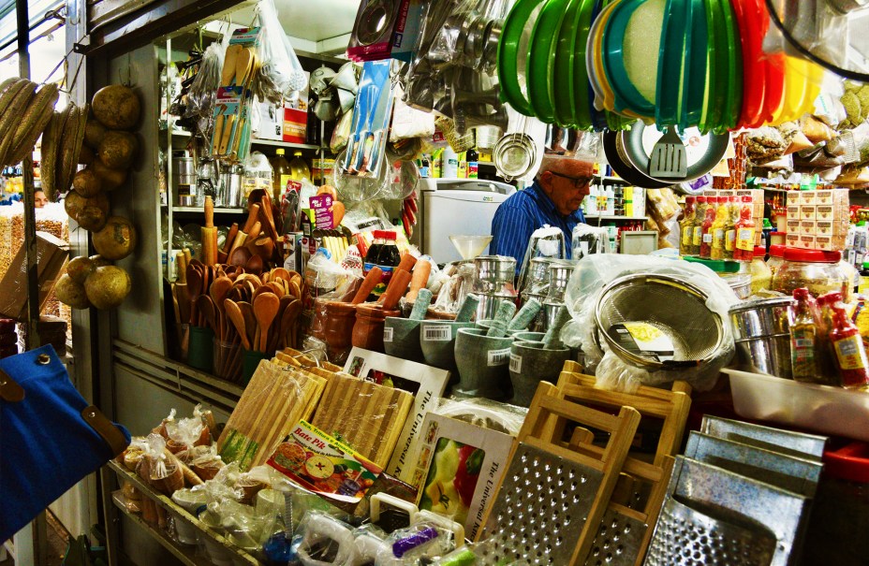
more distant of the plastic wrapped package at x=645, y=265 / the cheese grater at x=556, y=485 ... the plastic wrapped package
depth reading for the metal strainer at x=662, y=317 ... 1.7 meters
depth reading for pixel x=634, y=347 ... 1.6 meters
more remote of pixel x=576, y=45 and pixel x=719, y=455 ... pixel x=576, y=45
